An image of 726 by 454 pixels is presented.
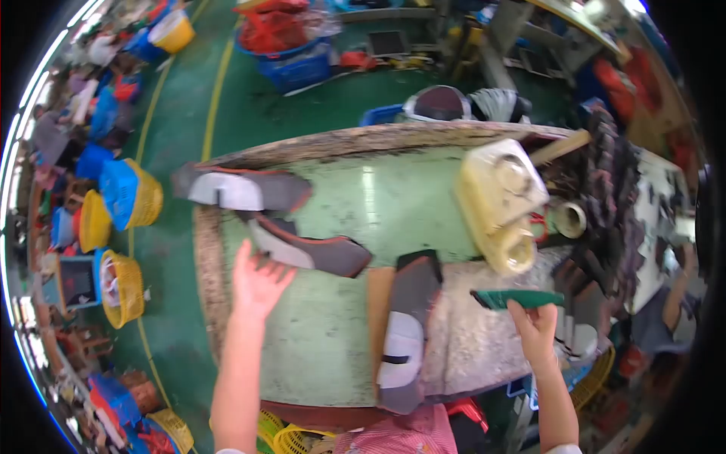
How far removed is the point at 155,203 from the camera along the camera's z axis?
3.885 feet

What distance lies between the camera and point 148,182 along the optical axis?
1.154 m

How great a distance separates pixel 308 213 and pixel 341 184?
8.3 centimetres

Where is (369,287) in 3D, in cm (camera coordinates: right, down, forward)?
(2.3, 10.5, 38.7)

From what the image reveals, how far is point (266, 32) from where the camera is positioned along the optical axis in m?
0.819

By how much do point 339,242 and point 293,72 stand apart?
1.186 meters

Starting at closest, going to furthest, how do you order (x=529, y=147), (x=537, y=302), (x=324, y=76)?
(x=537, y=302) < (x=529, y=147) < (x=324, y=76)

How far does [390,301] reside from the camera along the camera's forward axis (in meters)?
0.373

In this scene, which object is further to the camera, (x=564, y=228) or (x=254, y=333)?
(x=564, y=228)

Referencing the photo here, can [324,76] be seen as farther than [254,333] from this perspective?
Yes

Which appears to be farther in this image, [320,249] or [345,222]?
[345,222]

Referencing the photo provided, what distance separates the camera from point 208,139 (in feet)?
4.274

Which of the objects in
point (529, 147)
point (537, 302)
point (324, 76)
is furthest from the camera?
point (324, 76)

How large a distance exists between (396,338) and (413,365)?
0.188 feet

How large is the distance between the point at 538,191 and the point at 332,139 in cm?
33.5

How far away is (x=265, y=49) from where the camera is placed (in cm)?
91.0

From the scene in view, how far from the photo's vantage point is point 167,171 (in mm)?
1184

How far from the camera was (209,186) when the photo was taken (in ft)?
1.181

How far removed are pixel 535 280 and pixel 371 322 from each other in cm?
33.4

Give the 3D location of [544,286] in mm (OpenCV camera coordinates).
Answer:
(385, 126, 351)

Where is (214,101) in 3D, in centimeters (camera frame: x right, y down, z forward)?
(-98.2, -86.1, 126.2)

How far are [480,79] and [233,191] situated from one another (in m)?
1.444

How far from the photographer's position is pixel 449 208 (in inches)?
16.56
